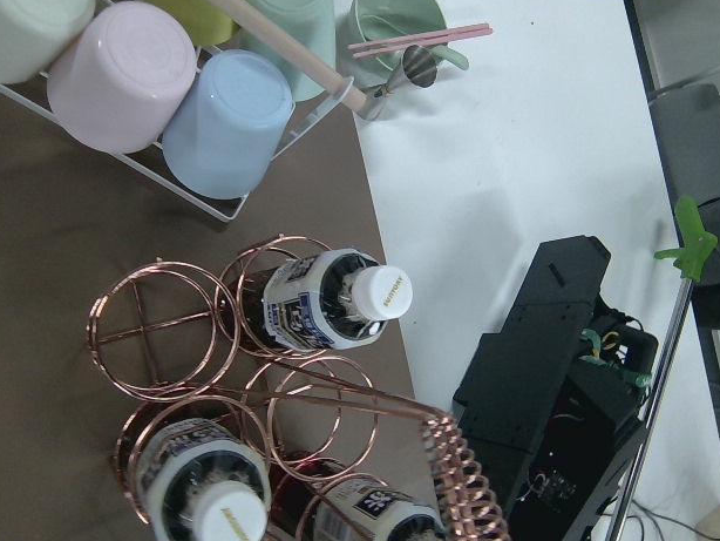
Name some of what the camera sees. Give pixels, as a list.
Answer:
- rose-gold wire-ring basket [161,339]

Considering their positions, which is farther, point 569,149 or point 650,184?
point 650,184

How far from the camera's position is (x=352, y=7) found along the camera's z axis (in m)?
0.633

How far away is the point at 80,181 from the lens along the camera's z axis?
42.7 centimetres

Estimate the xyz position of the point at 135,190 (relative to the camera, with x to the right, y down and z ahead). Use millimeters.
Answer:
(-183, -65, 446)

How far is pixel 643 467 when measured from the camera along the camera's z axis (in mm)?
887

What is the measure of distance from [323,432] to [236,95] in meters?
0.313

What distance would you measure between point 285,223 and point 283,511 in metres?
0.247

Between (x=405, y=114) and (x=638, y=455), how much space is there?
591 millimetres

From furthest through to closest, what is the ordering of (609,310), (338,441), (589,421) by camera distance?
(609,310) → (589,421) → (338,441)

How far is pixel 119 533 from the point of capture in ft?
1.362

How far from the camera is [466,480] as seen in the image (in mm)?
247

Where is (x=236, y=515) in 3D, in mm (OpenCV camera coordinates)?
(-59, 117, 260)

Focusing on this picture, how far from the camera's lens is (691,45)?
77.79 inches

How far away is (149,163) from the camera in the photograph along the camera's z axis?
1.484 feet

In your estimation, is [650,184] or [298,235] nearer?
[298,235]

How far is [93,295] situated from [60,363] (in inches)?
2.18

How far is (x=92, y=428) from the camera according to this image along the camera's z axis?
0.414 m
